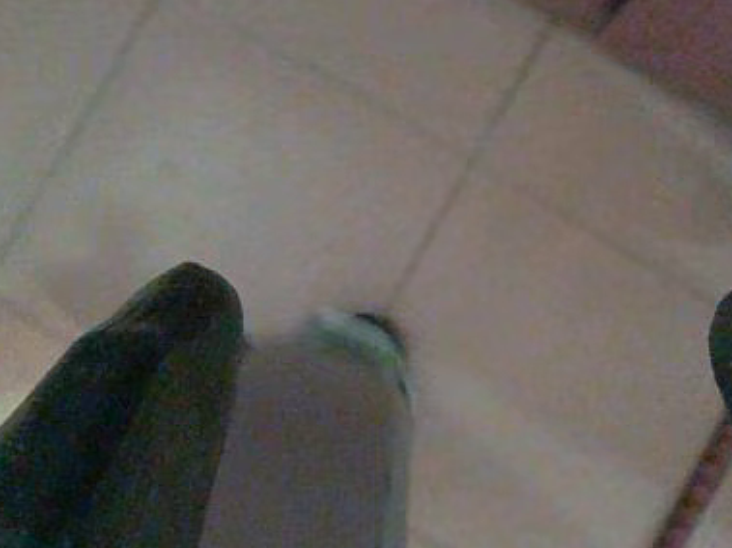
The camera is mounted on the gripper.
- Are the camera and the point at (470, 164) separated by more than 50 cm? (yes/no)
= yes
